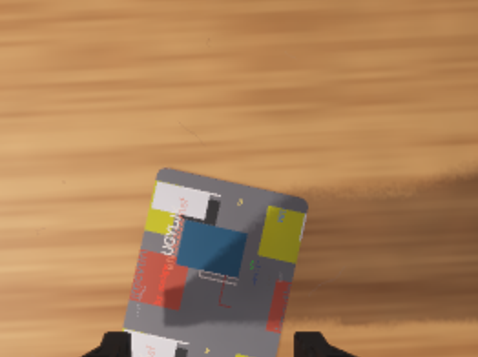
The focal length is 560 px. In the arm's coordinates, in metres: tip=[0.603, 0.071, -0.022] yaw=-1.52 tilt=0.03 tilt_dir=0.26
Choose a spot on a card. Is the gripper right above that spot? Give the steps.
Card: at (210, 301)
Going straight down, the gripper lands at: (208, 321)
Offset right in the image ≈ 0.001 m
Offset up in the image ≈ 0.007 m
Image right, in the arm's axes = (cos(yaw), sin(yaw)) = (cos(-1.52), sin(-1.52)) = (0.051, -0.999)
Image up, in the arm's axes = (-sin(yaw), cos(yaw)) = (0.999, 0.051)
Move = offset right × image right + offset up × image up = 0.001 × (0.051, -0.999) + 0.007 × (0.999, 0.051) = (0.007, -0.001) m
Target = tip + move = (0.603, 0.071) + (0.007, -0.001) = (0.610, 0.070) m
Length of the move = √(0.007² + (-0.001)²) = 0.007 m
Lined up (within 0.02 m)? 0.007 < 0.02, so yes
